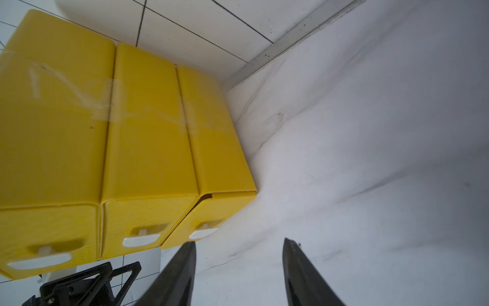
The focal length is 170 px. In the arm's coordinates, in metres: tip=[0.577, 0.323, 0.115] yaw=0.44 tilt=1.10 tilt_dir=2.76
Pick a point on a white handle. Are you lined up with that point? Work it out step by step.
White handle: at (143, 239)
Spot straight below the gripper: (320, 233)
Offset right in the picture ≈ -0.148 m
Offset up in the picture ≈ -0.016 m
Picture right, in the arm's axes = (cos(yaw), sin(yaw)) = (cos(0.44), sin(0.44)) = (0.905, 0.426)
Picture up, in the arm's axes = (-sin(yaw), cos(yaw)) = (-0.426, 0.905)
Move = offset right × picture right + offset up × picture up = -0.148 × (0.905, 0.426) + (-0.016) × (-0.426, 0.905) = (-0.127, -0.078) m
Goal = tip + move = (0.577, 0.323) + (-0.127, -0.078) = (0.450, 0.245) m
Distance to move = √((-0.127)² + (-0.078)²) = 0.149 m
Lined up (within 0.02 m)? 0.149 ≥ 0.02, so no
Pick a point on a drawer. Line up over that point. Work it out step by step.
Drawer: at (50, 237)
Spot straight below the gripper: (320, 233)
Offset right in the picture ≈ -0.119 m
Offset up in the picture ≈ -0.002 m
Picture right, in the arm's axes = (cos(yaw), sin(yaw)) = (cos(0.44), sin(0.44)) = (0.905, 0.426)
Picture up, in the arm's axes = (-sin(yaw), cos(yaw)) = (-0.426, 0.905)
Move = offset right × picture right + offset up × picture up = -0.119 × (0.905, 0.426) + (-0.002) × (-0.426, 0.905) = (-0.107, -0.053) m
Goal = tip + move = (0.577, 0.323) + (-0.107, -0.053) = (0.470, 0.270) m
Distance to move = √((-0.107)² + (-0.053)²) = 0.119 m
Lined up before the move (within 0.02 m)? 0.119 ≥ 0.02, so no
